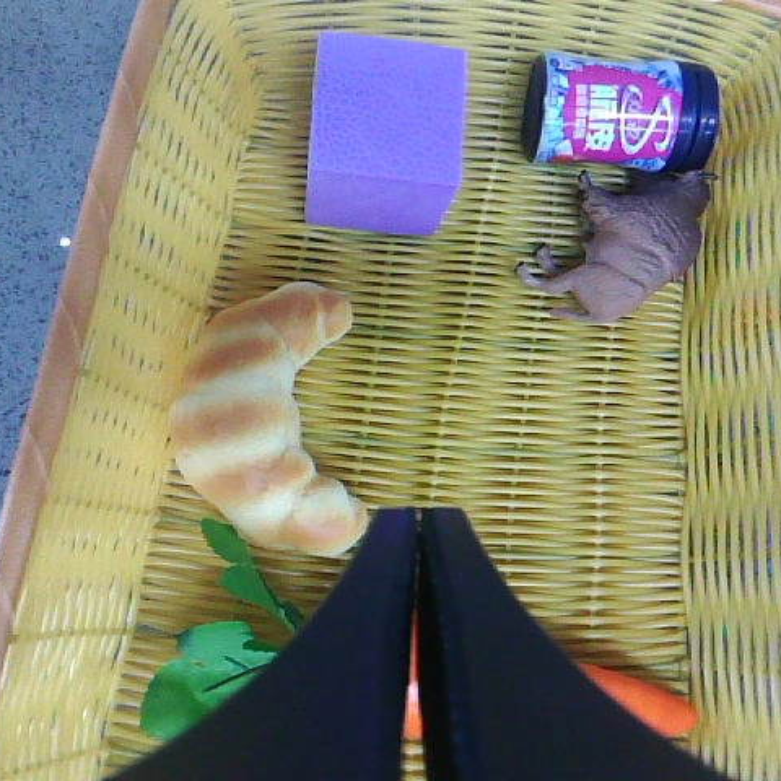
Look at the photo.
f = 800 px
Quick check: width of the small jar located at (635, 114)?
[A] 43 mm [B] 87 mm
A
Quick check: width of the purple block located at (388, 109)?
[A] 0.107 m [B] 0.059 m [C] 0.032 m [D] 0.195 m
B
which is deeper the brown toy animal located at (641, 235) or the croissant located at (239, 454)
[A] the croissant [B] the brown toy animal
B
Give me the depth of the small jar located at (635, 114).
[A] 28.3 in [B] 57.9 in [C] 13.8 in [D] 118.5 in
C
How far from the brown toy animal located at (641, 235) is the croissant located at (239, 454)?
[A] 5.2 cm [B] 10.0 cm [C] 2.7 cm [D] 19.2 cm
D
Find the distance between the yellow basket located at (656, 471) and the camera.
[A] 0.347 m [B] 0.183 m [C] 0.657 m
A
